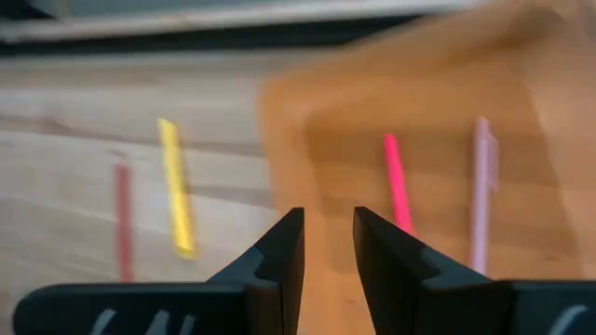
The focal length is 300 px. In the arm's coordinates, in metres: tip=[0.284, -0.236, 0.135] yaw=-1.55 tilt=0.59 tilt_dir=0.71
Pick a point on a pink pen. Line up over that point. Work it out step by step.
Pink pen: at (397, 181)
Spot straight below the gripper: (385, 205)
Error right in the picture ≈ 0.009 m
Error up in the picture ≈ 0.019 m
Picture right, in the arm's axes = (cos(yaw), sin(yaw)) = (cos(-1.55), sin(-1.55)) = (0.021, -1.000)
Picture up, in the arm's axes = (-sin(yaw), cos(yaw)) = (1.000, 0.021)
Move = error right × picture right + error up × picture up = 0.009 × (0.021, -1.000) + 0.019 × (1.000, 0.021) = (0.019, -0.009) m
Goal = tip + move = (0.284, -0.236) + (0.019, -0.009) = (0.303, -0.245) m
Distance to move = √(0.019² + (-0.009)²) = 0.021 m
Lined up before moving (within 0.02 m)? 0.021 ≥ 0.02, so no
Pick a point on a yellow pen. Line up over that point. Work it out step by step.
Yellow pen: at (174, 186)
Spot straight below the gripper: (385, 205)
Error right in the picture ≈ -0.205 m
Error up in the picture ≈ 0.015 m
Picture right, in the arm's axes = (cos(yaw), sin(yaw)) = (cos(-1.55), sin(-1.55)) = (0.021, -1.000)
Picture up, in the arm's axes = (-sin(yaw), cos(yaw)) = (1.000, 0.021)
Move = error right × picture right + error up × picture up = -0.205 × (0.021, -1.000) + 0.015 × (1.000, 0.021) = (0.011, 0.205) m
Goal = tip + move = (0.284, -0.236) + (0.011, 0.205) = (0.295, -0.031) m
Distance to move = √(0.011² + 0.205²) = 0.205 m
Lined up before moving (within 0.02 m)? 0.205 ≥ 0.02, so no
